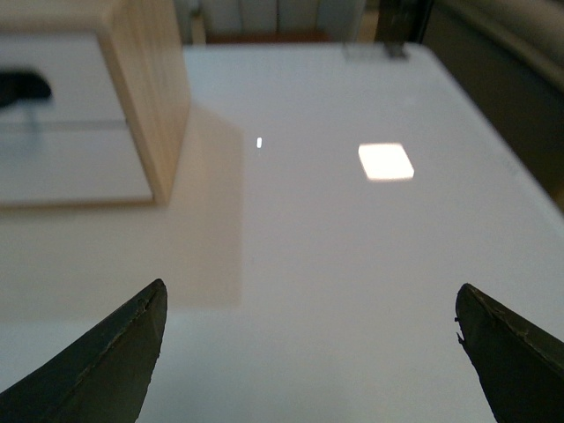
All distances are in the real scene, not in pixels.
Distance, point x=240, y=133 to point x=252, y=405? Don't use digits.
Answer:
Forty centimetres
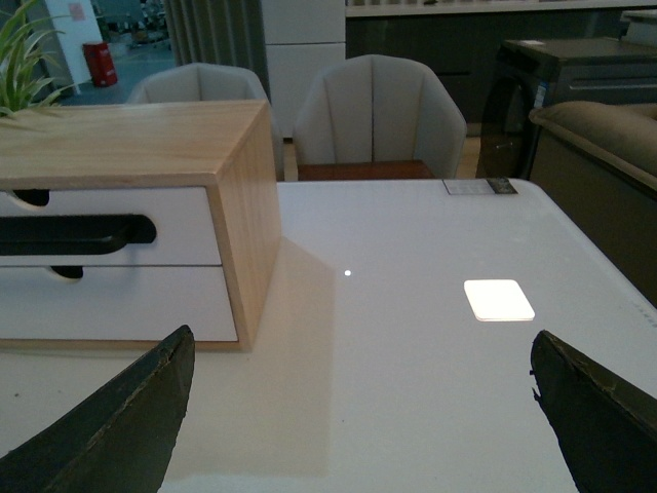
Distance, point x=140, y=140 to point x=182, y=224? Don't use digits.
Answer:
Thirteen centimetres
